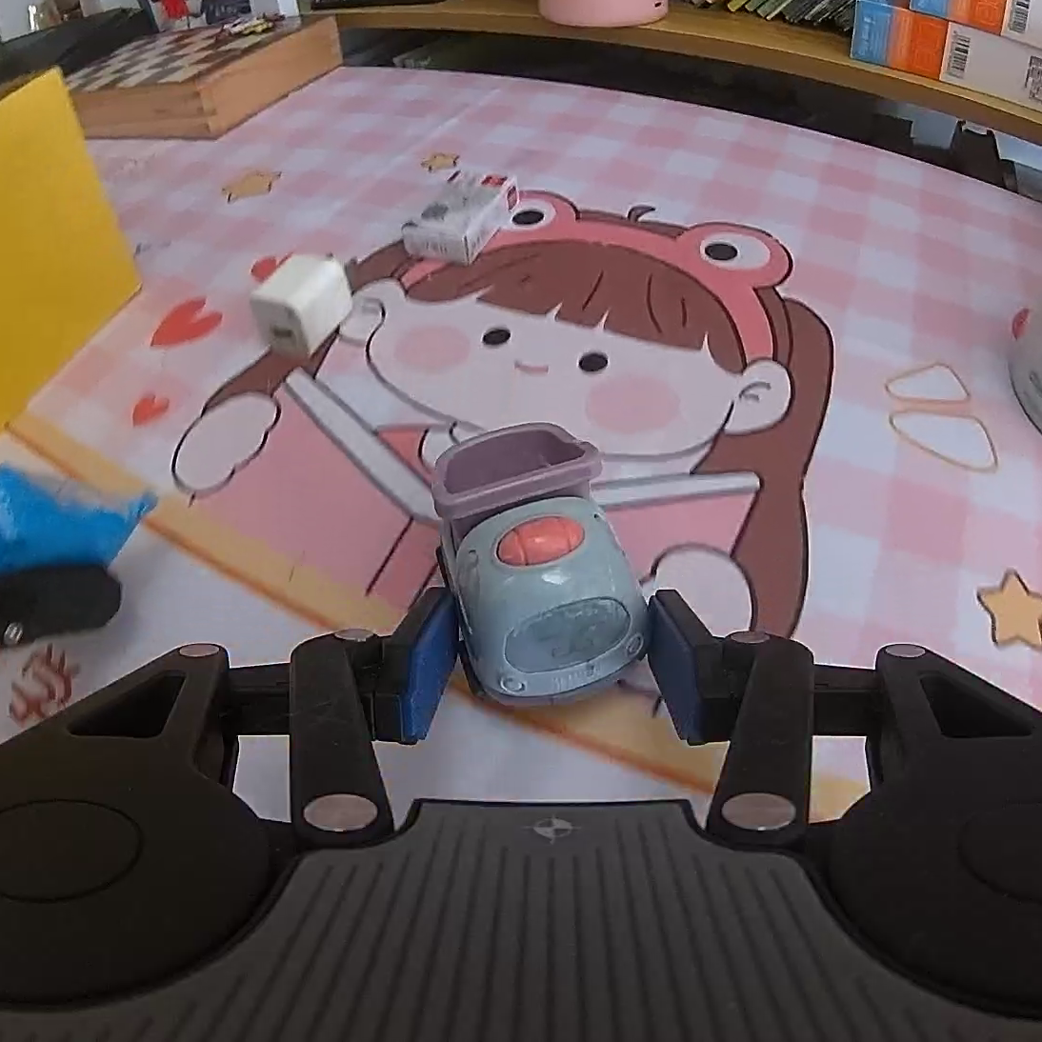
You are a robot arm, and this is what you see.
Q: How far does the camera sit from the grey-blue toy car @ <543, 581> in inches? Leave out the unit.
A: 4.5
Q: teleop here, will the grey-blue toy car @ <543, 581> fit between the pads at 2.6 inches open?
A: yes
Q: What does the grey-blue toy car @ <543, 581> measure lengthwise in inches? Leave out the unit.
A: 2.1
